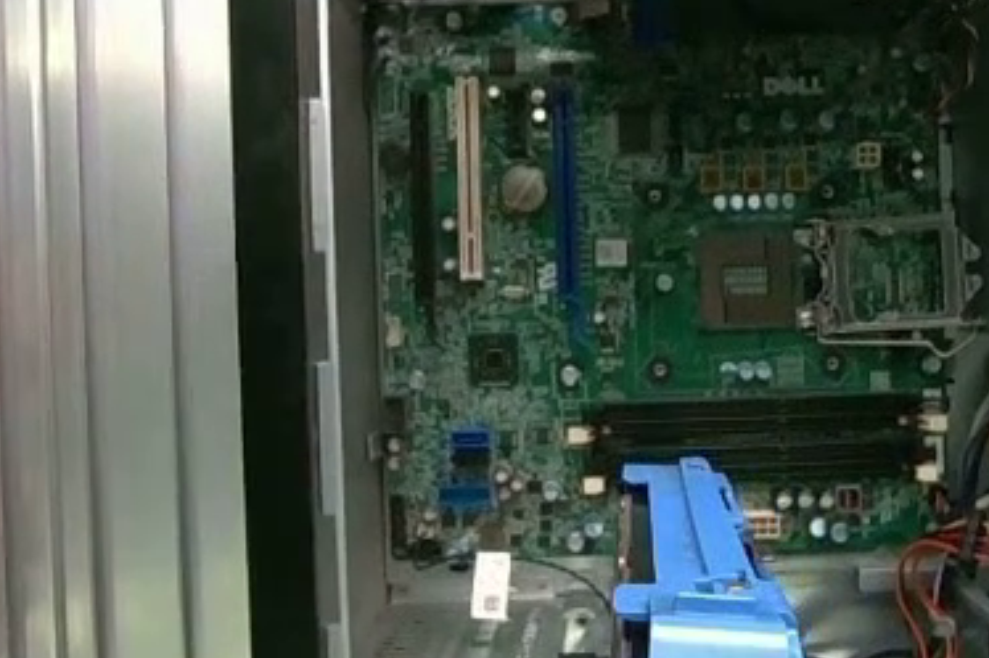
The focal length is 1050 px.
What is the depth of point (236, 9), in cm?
29.5
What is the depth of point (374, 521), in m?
0.438
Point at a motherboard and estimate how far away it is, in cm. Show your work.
Location: (657, 255)
Edges: (384, 281), (963, 274)
Span in pixels = sqrt((963 - 384)^2 + (281 - 274)^2) = 579 px
Physical span ≈ 24.4 cm
Depth = focal length * physical span / span in pixels = 1050 * 24.4 / 579 = 44.2 cm
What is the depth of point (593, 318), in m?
0.451
